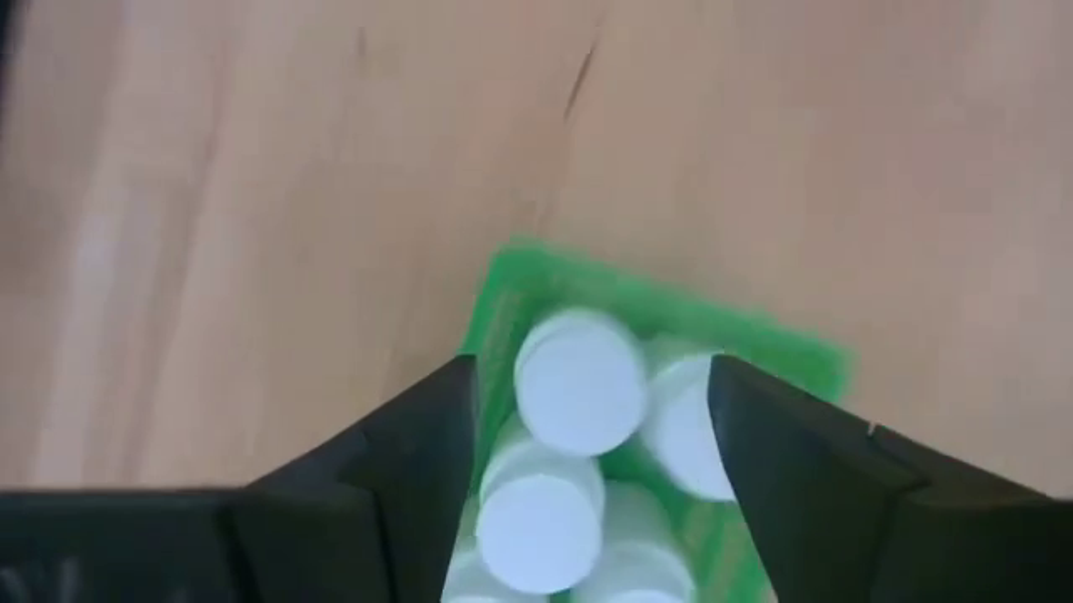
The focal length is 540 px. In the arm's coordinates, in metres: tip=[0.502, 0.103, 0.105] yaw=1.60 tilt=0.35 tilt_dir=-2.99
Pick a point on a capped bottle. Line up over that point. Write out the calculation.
Capped bottle: pixel (579, 384)
Going straight down, the gripper lands at: (580, 363)
Error right in the image ≈ 0.000 m
Error up in the image ≈ -0.006 m
Image right, in the arm's axes = (cos(yaw), sin(yaw)) = (cos(1.60), sin(1.60)) = (-0.029, 1.000)
Image up, in the arm's axes = (-sin(yaw), cos(yaw)) = (-1.000, -0.029)
Move = error right * image right + error up * image up = 0.000 * (-0.029, 1.000) + (-0.006) * (-1.000, -0.029) = (0.006, 0.000) m
Goal = tip + move = (0.502, 0.103) + (0.006, 0.000) = (0.508, 0.103) m
Length of the move = sqrt(0.006^2 + 0.000^2) = 0.006 m
Already lined up (within 0.02 m)? 0.006 < 0.02, so yes
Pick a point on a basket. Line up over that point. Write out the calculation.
Basket: pixel (671, 319)
Going straight down, the gripper lands at: (580, 363)
Error right in the image ≈ 0.039 m
Error up in the image ≈ 0.011 m
Image right, in the arm's axes = (cos(yaw), sin(yaw)) = (cos(1.60), sin(1.60)) = (-0.029, 1.000)
Image up, in the arm's axes = (-sin(yaw), cos(yaw)) = (-1.000, -0.029)
Move = error right * image right + error up * image up = 0.039 * (-0.029, 1.000) + 0.011 * (-1.000, -0.029) = (-0.012, 0.039) m
Goal = tip + move = (0.502, 0.103) + (-0.012, 0.039) = (0.490, 0.142) m
Length of the move = sqrt((-0.012)^2 + 0.039^2) = 0.041 m
Already lined up (within 0.02 m)? 0.041 >= 0.02, so no
